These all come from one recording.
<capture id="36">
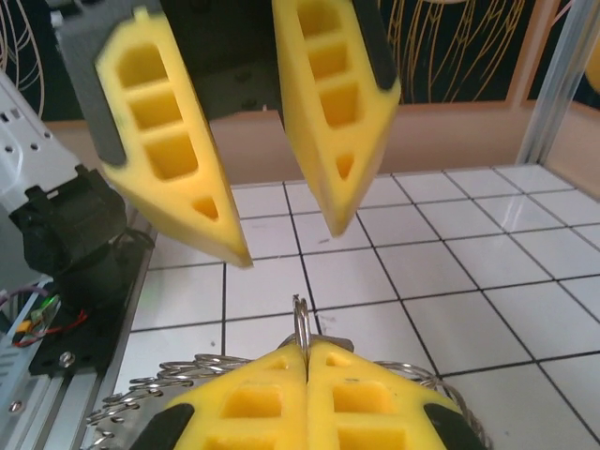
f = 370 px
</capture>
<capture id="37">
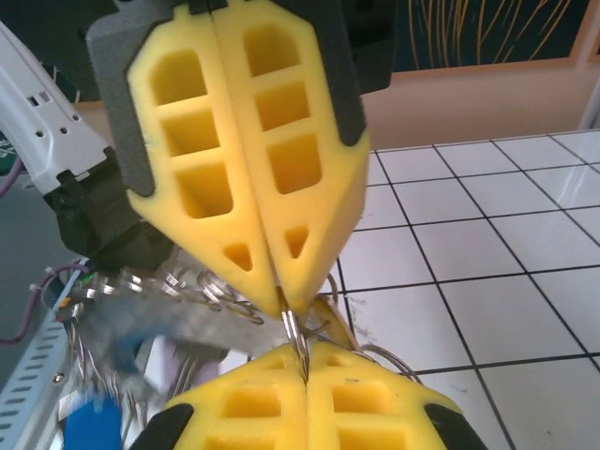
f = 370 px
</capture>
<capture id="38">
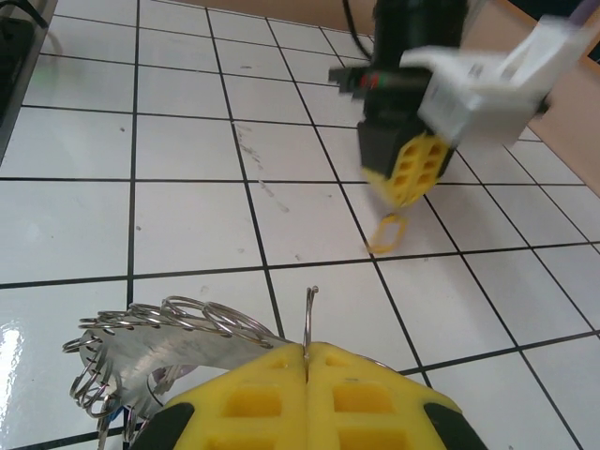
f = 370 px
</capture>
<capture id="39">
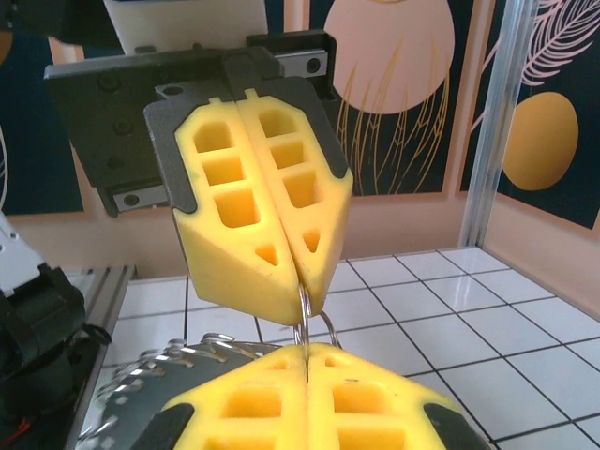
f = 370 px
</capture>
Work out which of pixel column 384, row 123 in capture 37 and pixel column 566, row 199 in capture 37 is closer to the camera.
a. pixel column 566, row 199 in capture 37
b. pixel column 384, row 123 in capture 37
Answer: a
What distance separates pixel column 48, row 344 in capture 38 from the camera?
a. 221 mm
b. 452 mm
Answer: a
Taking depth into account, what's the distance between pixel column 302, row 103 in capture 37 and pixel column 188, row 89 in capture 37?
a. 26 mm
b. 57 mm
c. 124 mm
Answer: a
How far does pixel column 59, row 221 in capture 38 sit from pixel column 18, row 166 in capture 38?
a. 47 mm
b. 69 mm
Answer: b
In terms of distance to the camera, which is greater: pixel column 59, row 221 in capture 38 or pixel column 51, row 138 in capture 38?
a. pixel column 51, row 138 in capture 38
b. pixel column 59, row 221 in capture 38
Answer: a
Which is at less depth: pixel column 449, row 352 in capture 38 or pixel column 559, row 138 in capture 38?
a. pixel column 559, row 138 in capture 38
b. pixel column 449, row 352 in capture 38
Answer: b
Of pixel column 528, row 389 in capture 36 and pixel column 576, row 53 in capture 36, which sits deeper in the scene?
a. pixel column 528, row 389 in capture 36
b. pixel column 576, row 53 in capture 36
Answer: b
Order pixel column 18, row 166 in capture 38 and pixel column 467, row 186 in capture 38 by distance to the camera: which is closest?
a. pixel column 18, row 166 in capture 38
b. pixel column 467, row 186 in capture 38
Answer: a
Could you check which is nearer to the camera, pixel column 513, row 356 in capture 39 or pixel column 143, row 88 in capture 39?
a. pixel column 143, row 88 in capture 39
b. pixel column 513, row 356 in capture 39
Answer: a
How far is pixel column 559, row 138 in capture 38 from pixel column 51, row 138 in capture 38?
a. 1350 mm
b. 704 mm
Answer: b
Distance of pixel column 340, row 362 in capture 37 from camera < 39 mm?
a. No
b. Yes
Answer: a
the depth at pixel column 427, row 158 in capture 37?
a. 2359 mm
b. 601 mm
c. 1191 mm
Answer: b
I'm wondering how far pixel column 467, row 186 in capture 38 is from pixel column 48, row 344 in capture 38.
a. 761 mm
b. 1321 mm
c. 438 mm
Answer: c
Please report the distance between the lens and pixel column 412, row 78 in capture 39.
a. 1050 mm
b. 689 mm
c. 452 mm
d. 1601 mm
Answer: b
